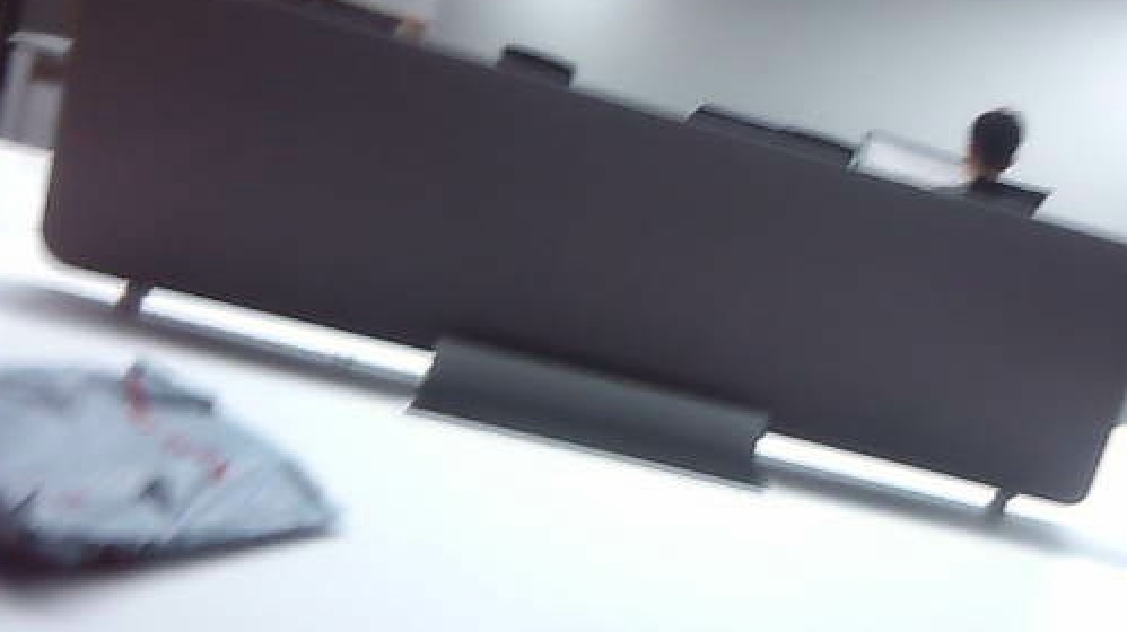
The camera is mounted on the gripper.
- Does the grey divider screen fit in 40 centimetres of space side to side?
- Yep.
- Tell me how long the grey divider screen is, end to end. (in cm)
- 118.9 centimetres.
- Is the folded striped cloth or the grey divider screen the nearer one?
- The folded striped cloth.
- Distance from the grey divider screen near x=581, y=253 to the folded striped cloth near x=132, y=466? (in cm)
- 50.4 centimetres.
